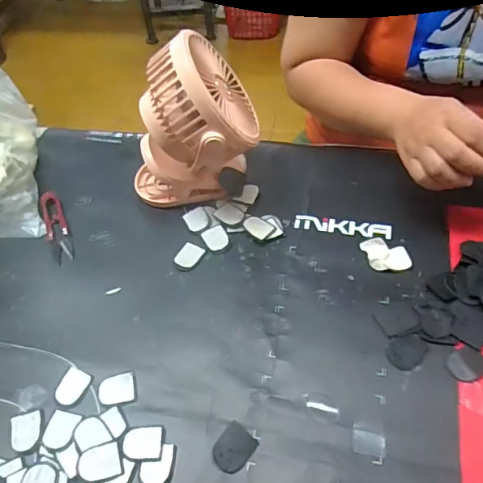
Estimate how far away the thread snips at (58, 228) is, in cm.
52.6
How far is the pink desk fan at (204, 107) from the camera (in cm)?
49.5
